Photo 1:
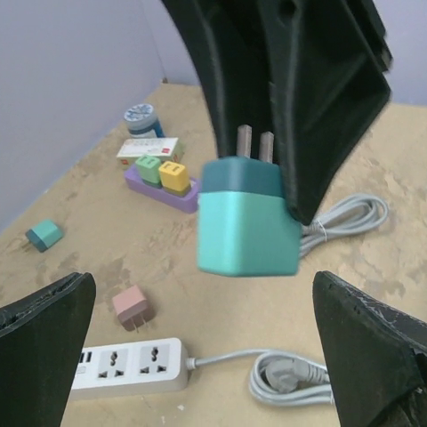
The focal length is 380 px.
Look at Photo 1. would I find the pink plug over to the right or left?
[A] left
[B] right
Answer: A
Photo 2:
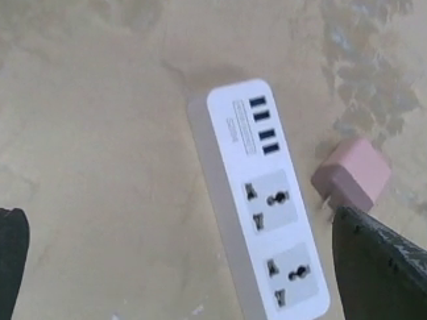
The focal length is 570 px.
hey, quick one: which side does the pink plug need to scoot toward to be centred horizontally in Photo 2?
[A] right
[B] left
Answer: B
